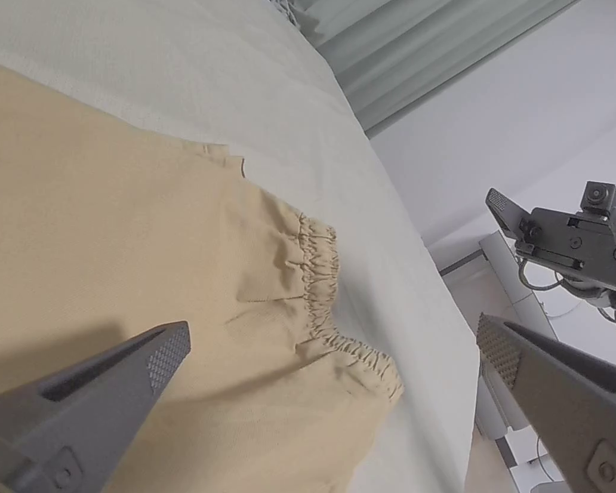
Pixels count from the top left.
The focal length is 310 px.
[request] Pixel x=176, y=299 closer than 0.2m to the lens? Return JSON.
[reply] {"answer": true}
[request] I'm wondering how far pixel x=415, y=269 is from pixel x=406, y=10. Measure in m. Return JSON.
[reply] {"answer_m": 1.315}
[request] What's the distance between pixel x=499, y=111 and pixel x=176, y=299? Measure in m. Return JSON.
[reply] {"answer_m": 2.189}
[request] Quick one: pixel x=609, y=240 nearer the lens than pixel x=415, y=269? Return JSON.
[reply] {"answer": true}
